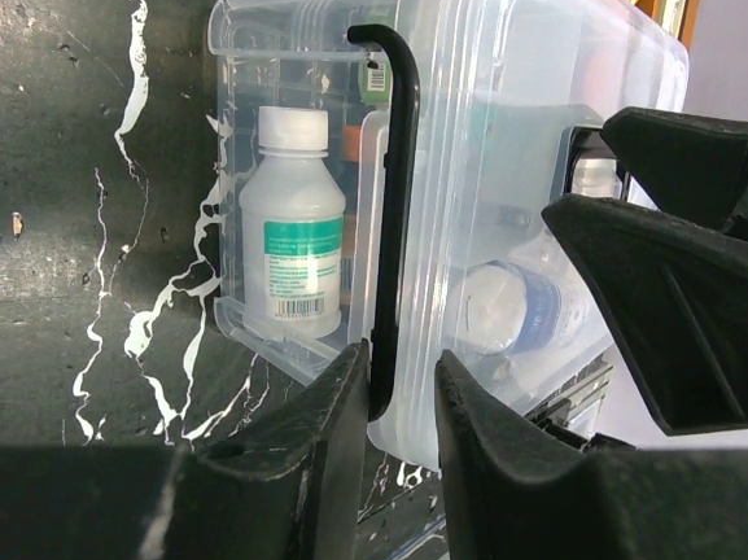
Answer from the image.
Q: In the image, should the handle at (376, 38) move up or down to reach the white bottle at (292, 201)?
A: down
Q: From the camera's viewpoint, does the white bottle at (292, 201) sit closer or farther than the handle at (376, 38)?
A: farther
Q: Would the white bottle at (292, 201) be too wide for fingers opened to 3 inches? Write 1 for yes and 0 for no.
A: 0
